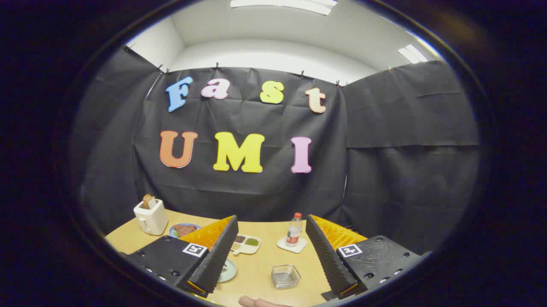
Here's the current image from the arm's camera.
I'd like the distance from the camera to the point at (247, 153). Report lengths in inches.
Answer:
38.0 in
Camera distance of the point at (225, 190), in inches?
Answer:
35.6 in
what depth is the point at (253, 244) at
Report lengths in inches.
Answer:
20.6 in
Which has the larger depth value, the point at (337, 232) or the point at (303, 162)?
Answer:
The point at (303, 162)
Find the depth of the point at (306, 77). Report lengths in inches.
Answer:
42.5 in
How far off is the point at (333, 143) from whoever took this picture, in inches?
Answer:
42.0 in
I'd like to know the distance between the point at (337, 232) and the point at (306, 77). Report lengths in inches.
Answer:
54.3 in
